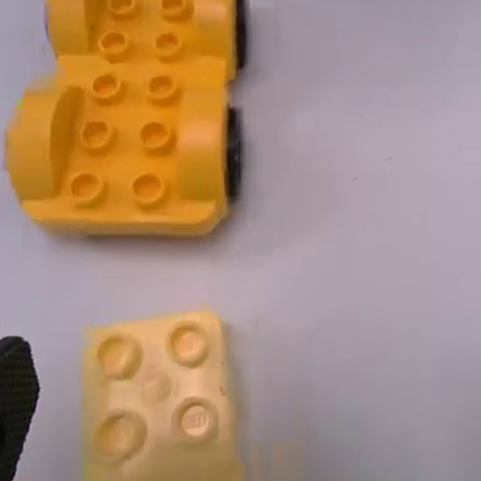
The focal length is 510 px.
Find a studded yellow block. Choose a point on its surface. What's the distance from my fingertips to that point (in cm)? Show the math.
Where the fingertips would meet: at (278, 364), depth ≈ 9.5 cm
Studded yellow block: at (159, 419), depth ≈ 11.3 cm
Ahead = object depth − fingertip depth = 11.3 − 9.5 = 1.8 cm
Right of the fingertips ≈ -2.6 cm
Down from the fingertips ≈ 1.9 cm
Total distance = √(ahead² + right² + down²) = √(1.8² + (-2.6)² + 1.9²) = 3.7 cm
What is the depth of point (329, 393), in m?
0.13
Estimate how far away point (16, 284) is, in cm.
14.4
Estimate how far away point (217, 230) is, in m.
0.15
